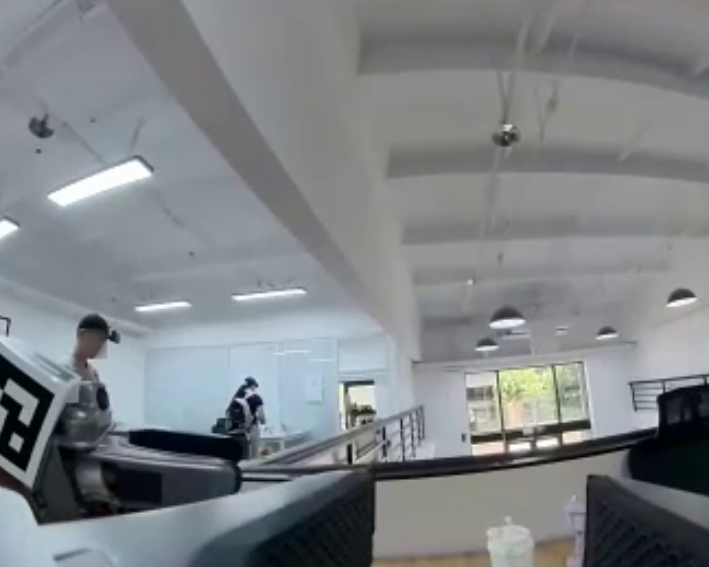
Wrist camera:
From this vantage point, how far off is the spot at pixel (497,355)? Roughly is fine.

573 cm.

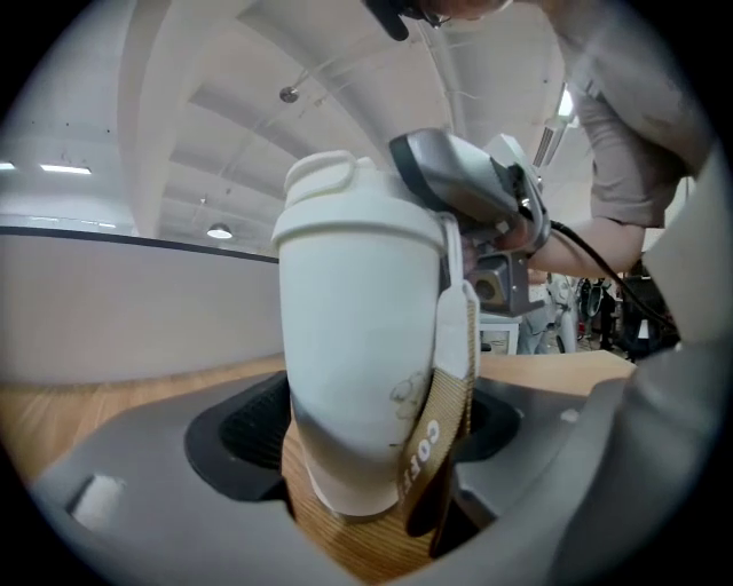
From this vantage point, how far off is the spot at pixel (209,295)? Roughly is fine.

29 cm.

